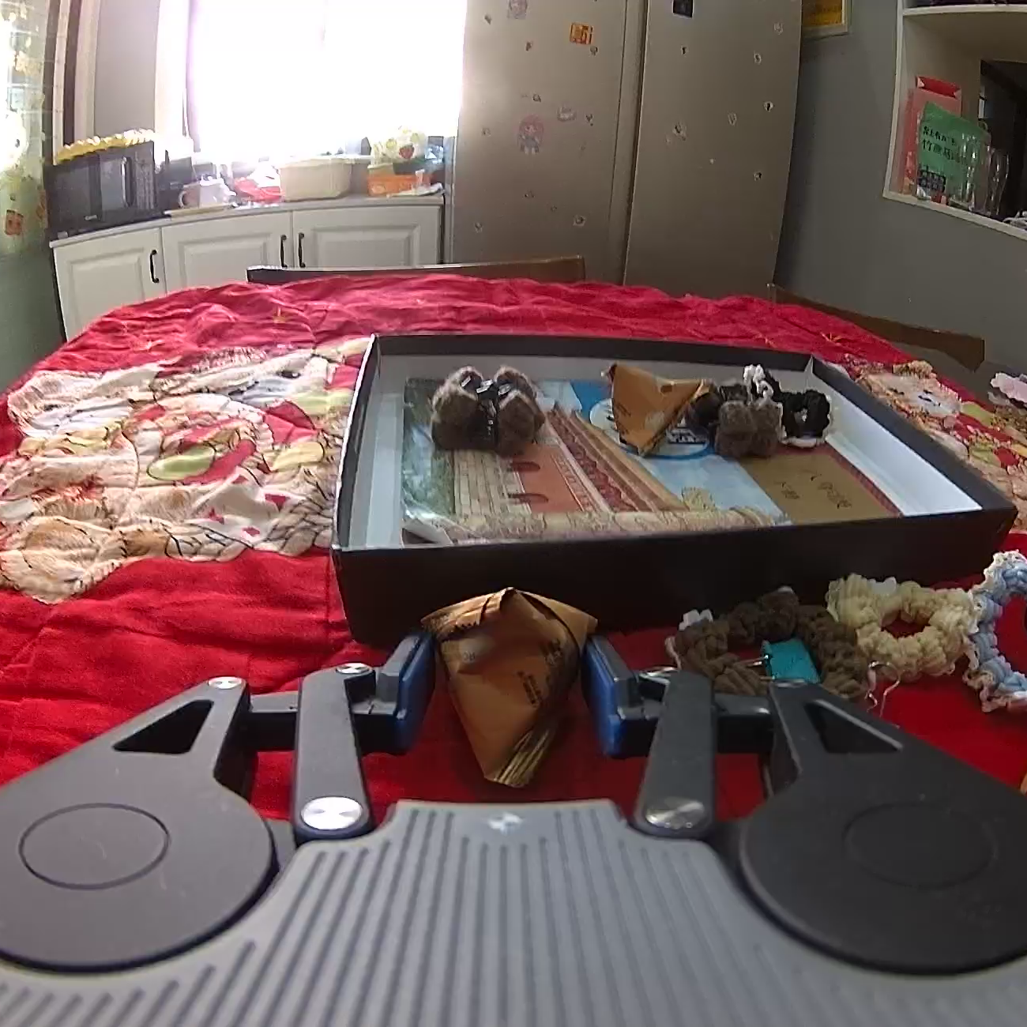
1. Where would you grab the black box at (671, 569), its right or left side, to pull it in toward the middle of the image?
Left
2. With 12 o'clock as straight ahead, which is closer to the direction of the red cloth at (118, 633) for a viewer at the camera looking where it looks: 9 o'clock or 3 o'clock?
9 o'clock
